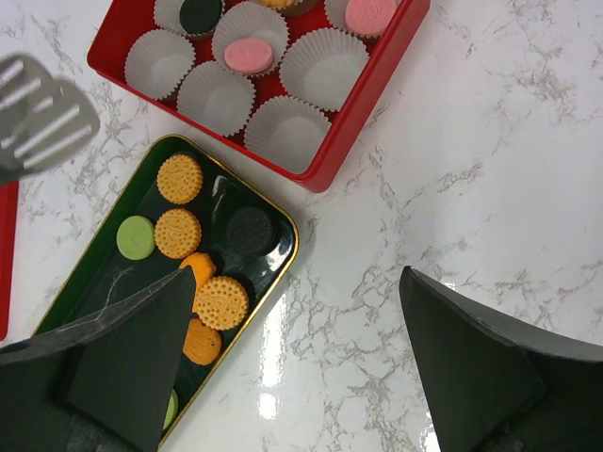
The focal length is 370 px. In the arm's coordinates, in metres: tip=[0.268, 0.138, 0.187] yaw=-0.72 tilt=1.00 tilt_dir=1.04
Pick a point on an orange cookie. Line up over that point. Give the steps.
Orange cookie: pixel (176, 228)
Where the gripper would land: (355, 272)
Offset right in the image: about -0.167 m
Offset up in the image: about 0.041 m
Image right, in the arm's axes = (cos(yaw), sin(yaw)) = (cos(-0.72), sin(-0.72)) = (0.752, -0.659)
Image up, in the arm's axes = (-sin(yaw), cos(yaw)) = (0.659, 0.752)
Move = offset right * image right + offset up * image up = -0.167 * (0.752, -0.659) + 0.041 * (0.659, 0.752) = (-0.099, 0.141) m
Target = tip + move = (0.268, 0.138) + (-0.099, 0.141) = (0.169, 0.279) m
Distance to move = sqrt((-0.099)^2 + 0.141^2) = 0.172 m
Lined up already (within 0.02 m)? 0.172 >= 0.02, so no
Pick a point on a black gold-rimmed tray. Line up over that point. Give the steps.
Black gold-rimmed tray: pixel (104, 277)
Where the gripper would land: (355, 272)
Offset right in the image: about -0.263 m
Offset up in the image: about -0.005 m
Image right, in the arm's axes = (cos(yaw), sin(yaw)) = (cos(-0.72), sin(-0.72)) = (0.752, -0.659)
Image up, in the arm's axes = (-sin(yaw), cos(yaw)) = (0.659, 0.752)
Move = offset right * image right + offset up * image up = -0.263 * (0.752, -0.659) + (-0.005) * (0.659, 0.752) = (-0.201, 0.170) m
Target = tip + move = (0.268, 0.138) + (-0.201, 0.170) = (0.067, 0.308) m
Distance to move = sqrt((-0.201)^2 + 0.170^2) = 0.263 m
Lined up already (within 0.02 m)? 0.263 >= 0.02, so no
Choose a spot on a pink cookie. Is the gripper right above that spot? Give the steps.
Pink cookie: pixel (250, 56)
Where the gripper would land: (355, 272)
Offset right in the image: about -0.088 m
Offset up in the image: about 0.196 m
Image right, in the arm's axes = (cos(yaw), sin(yaw)) = (cos(-0.72), sin(-0.72)) = (0.752, -0.659)
Image up, in the arm's axes = (-sin(yaw), cos(yaw)) = (0.659, 0.752)
Move = offset right * image right + offset up * image up = -0.088 * (0.752, -0.659) + 0.196 * (0.659, 0.752) = (0.063, 0.205) m
Target = tip + move = (0.268, 0.138) + (0.063, 0.205) = (0.331, 0.343) m
Distance to move = sqrt(0.063^2 + 0.205^2) = 0.214 m
Lined up (within 0.02 m)? 0.214 >= 0.02, so no
